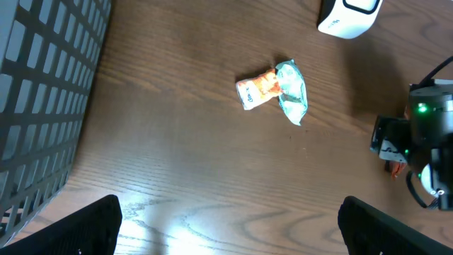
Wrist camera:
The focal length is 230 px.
Would the centre of the photo get closer to the dark grid if the dark grid were nudged slightly leftward?
=> no
Switching this landscape shot to portrait by rotating it 90 degrees to the right, is the dark grid below or above the teal packet seen at (293, 96)?
=> above
Rebuilding this photo as paper cutout layers, should the teal packet seen at (293, 96) be placed behind the dark grid?
=> yes
